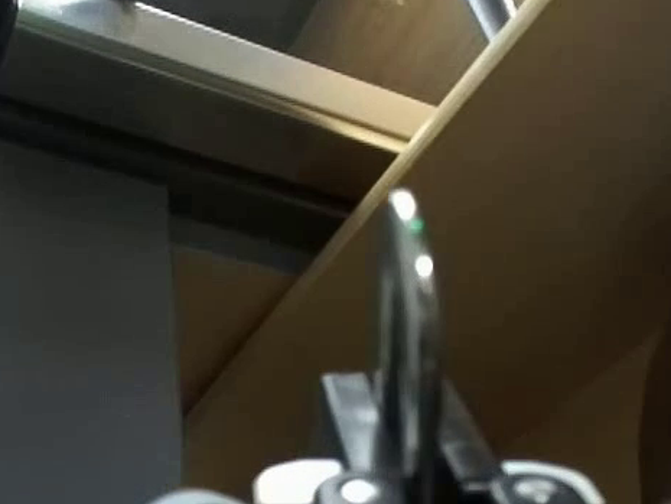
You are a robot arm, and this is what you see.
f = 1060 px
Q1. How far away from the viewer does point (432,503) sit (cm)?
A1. around 14.4 cm

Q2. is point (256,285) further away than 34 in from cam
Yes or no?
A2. no

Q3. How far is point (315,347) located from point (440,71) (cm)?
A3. around 17.7 cm

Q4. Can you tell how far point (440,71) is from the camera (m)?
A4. around 0.622 m

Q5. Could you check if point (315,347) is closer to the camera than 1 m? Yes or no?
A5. yes

